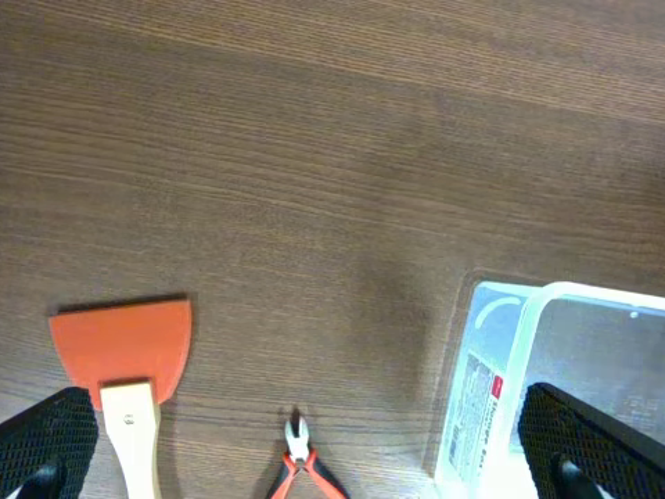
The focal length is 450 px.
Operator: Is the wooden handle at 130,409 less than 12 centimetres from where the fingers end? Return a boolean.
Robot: False
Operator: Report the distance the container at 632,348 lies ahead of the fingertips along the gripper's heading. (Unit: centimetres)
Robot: 20.6
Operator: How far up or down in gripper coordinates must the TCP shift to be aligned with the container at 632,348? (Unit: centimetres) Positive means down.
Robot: 14.7
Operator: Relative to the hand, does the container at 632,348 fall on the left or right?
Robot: right
